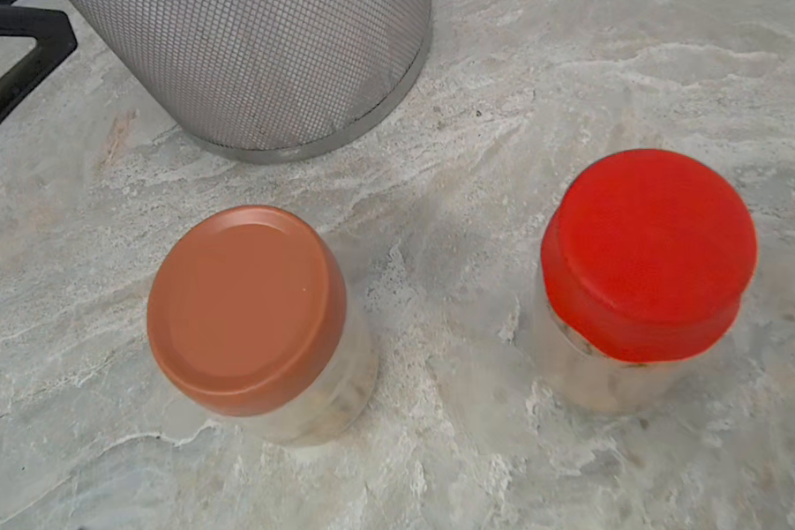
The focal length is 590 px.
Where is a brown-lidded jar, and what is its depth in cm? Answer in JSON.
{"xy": [251, 311], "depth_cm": 24.4}
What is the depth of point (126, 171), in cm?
43.6
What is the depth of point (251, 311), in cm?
24.4
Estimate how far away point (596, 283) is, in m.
0.204
